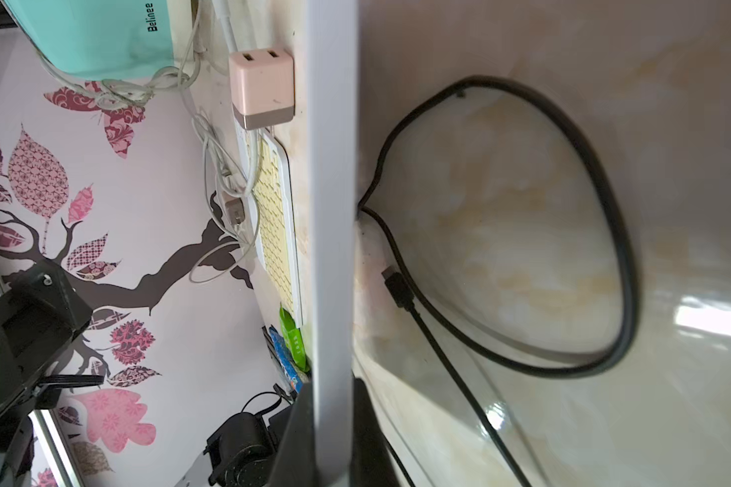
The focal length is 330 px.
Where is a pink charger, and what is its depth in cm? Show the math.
Pixel: (260, 68)
Edges: (231, 91), (294, 86)
Apparent span = √((294 − 231)² + (91 − 86)²) = 63 px
Physical span ≈ 4.4 cm
Depth = focal length × physical span / apparent span = 330 × 4.4 / 63 = 23.0 cm
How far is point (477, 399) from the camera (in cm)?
15.8
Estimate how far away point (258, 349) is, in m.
0.834
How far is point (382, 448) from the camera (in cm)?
7.1
